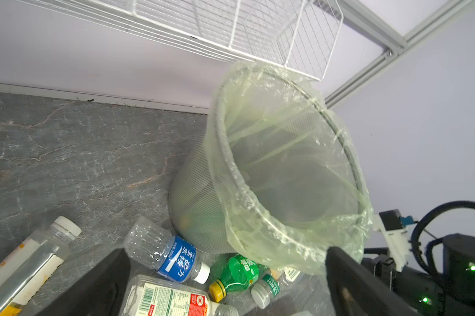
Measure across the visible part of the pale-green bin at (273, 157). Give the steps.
Physical size ≈ 29.1 cm
Edge pixels: (257, 263), (302, 75)
Size in the image = √((302 - 257)² + (263 - 75)²) = 193 px
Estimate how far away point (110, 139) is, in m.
0.435
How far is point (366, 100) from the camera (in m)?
0.691
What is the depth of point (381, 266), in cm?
32.1
